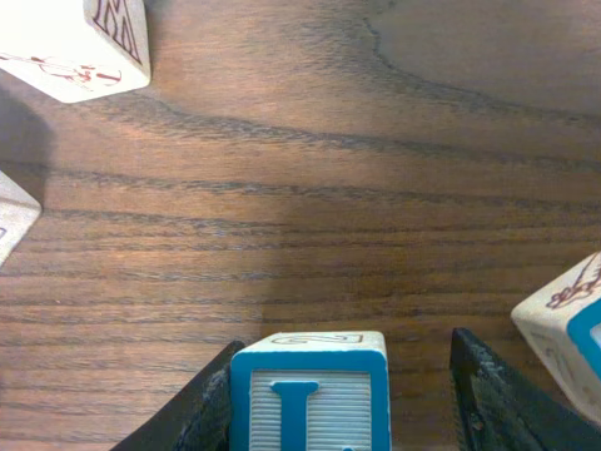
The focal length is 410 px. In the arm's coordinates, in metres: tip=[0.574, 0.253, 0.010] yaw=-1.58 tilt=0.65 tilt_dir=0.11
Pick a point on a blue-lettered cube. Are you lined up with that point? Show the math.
Blue-lettered cube: at (309, 377)
Where the gripper would land if lowered straight down: (336, 372)
Offset right in the image ~ -0.002 m
Offset up in the image ~ 0.002 m
Image right, in the arm's axes = (cos(yaw), sin(yaw)) = (cos(-1.58), sin(-1.58)) = (-0.009, -1.000)
Image up, in the arm's axes = (-sin(yaw), cos(yaw)) = (1.000, -0.009)
Move = offset right * image right + offset up * image up = -0.002 * (-0.009, -1.000) + 0.002 * (1.000, -0.009) = (0.002, 0.002) m
Target = tip + move = (0.574, 0.253) + (0.002, 0.002) = (0.576, 0.255) m
Distance to move = sqrt(0.002**2 + 0.002**2) = 0.003 m
Lined up (within 0.02 m)? 0.003 < 0.02, so yes
